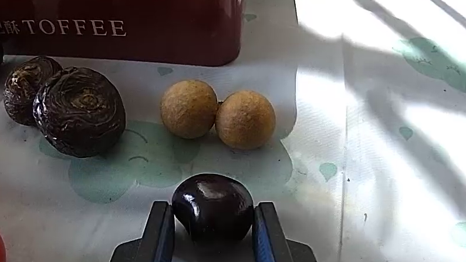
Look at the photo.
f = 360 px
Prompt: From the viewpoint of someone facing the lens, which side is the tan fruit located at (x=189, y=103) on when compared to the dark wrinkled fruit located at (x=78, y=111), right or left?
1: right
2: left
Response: 2

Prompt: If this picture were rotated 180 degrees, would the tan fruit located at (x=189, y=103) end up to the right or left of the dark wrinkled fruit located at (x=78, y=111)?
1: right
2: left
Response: 2

